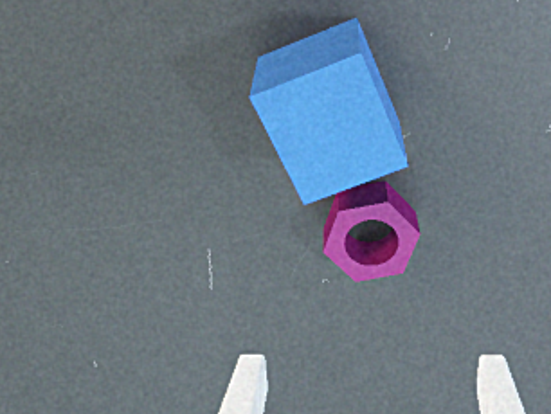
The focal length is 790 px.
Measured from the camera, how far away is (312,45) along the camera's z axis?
0.861 ft

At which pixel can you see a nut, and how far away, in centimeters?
(370,252), 30.6 centimeters

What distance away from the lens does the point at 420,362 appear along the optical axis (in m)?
0.342

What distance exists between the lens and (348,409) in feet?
1.173

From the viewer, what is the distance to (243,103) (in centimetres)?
28.7

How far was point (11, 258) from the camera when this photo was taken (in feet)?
1.066

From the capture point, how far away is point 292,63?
255 mm

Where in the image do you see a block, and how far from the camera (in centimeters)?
[328, 112], 24.7 centimeters

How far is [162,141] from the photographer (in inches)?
11.65
